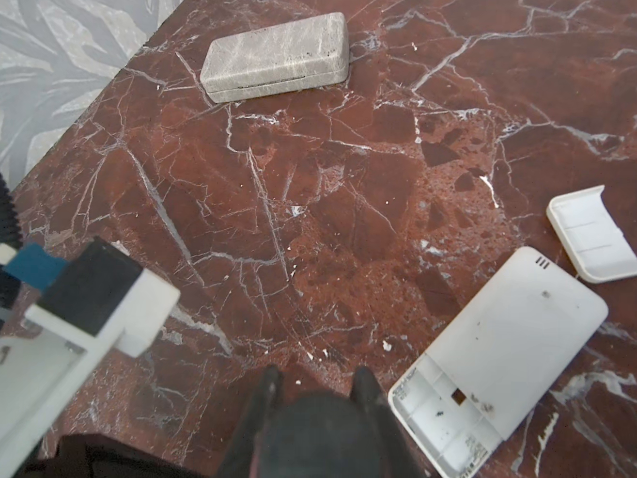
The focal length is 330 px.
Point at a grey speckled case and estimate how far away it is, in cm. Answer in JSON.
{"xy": [287, 56], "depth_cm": 33.2}
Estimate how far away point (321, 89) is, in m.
0.348
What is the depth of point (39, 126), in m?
0.492
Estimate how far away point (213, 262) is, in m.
0.286
